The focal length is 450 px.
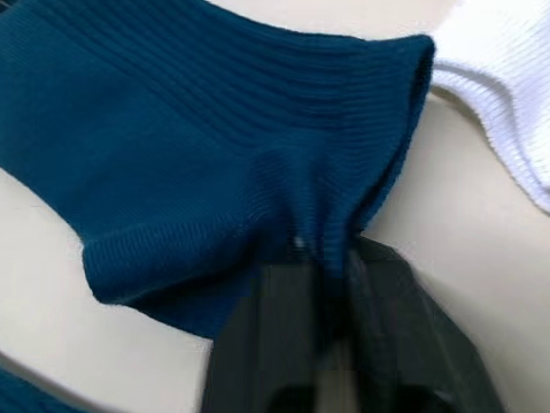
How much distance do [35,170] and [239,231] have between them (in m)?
0.069

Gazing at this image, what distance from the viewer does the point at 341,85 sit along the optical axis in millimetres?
100

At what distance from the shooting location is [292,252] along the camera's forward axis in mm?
92

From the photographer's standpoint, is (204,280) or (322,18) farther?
(322,18)

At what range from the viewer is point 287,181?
9.7cm

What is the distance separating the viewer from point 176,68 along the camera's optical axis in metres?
0.121

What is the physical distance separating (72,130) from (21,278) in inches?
1.62

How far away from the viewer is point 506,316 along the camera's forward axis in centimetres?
9.3

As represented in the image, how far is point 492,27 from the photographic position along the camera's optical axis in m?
0.115

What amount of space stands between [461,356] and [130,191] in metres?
0.084

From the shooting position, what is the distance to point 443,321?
0.226 ft

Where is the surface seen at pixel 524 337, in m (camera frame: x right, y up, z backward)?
(0.051, -0.027, -0.091)

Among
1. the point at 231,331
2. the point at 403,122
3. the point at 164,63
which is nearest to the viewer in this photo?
the point at 231,331

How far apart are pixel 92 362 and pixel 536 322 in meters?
0.097

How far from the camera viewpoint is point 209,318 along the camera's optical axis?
0.096m

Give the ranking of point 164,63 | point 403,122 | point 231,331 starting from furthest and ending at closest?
point 164,63
point 403,122
point 231,331

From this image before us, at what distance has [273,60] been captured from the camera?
108 millimetres

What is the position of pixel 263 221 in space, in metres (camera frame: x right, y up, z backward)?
(-0.002, -0.003, -0.095)

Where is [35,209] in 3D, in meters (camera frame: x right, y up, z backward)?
(-0.066, -0.001, -0.125)

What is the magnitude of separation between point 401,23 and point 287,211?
0.072 meters

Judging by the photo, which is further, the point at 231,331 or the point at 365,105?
the point at 365,105
